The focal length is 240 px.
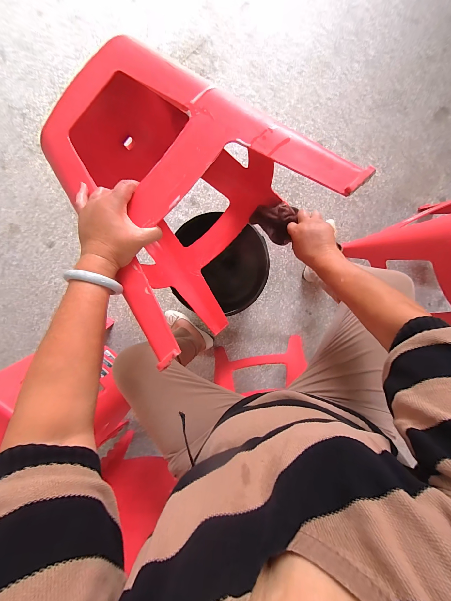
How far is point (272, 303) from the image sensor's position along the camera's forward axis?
3.316 ft

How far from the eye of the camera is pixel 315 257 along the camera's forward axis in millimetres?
488

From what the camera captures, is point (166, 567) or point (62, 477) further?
point (62, 477)

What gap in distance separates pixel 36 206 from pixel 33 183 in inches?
5.58

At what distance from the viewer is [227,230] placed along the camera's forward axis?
2.178 ft

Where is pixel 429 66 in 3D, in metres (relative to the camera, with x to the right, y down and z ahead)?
(0.773, -0.888, 0.903)

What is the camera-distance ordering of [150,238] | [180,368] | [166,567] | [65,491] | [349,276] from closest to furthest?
[166,567]
[65,491]
[150,238]
[349,276]
[180,368]

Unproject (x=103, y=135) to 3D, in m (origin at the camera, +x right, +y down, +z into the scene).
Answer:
(-0.247, -0.333, 0.481)

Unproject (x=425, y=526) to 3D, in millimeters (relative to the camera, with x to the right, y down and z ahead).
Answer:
(128, 145, 152)

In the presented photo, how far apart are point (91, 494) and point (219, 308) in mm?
489

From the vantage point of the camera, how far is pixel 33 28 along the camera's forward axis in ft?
3.415

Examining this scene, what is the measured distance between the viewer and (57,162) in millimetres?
419

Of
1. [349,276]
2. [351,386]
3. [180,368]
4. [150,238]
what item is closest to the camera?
[150,238]

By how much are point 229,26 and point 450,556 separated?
148.1 cm

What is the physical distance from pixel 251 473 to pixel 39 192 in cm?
146.5

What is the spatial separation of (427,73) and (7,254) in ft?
6.293

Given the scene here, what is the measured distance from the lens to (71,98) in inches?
15.19

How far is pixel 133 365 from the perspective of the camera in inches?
22.42

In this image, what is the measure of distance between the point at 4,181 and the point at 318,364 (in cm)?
144.2

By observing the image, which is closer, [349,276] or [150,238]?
[150,238]

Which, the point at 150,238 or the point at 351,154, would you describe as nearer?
the point at 150,238

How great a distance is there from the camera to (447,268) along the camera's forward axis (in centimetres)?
53.8

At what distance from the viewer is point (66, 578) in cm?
17.1
